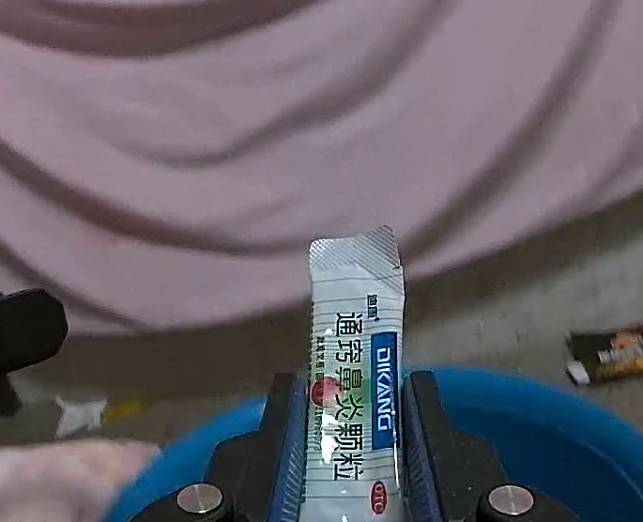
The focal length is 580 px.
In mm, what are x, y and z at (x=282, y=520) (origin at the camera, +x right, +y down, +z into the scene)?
(-6, 40, 82)

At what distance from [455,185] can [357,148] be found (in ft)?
0.523

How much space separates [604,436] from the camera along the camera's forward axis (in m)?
0.257

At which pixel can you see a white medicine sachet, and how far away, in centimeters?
(355, 393), 12.4 centimeters

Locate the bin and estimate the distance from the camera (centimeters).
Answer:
(585, 459), 26.2 centimeters

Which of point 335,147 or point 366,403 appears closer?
point 366,403

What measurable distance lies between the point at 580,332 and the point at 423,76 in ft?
1.911

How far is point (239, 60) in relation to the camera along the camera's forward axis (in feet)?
2.812

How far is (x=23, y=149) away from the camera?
883 mm

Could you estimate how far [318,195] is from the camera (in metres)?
0.890

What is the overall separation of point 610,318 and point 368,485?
1.059m

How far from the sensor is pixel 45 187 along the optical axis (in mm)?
914

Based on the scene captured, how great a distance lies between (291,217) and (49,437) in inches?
29.30

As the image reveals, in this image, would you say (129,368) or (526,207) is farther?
(129,368)

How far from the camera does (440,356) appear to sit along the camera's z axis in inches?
42.69

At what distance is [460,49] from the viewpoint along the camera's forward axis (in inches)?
31.69

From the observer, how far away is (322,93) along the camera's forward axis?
0.853 metres

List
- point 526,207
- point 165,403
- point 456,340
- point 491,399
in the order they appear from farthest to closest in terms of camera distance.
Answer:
point 165,403
point 456,340
point 526,207
point 491,399

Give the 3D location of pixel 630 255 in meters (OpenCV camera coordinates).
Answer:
(0.568, -0.005, 0.959)
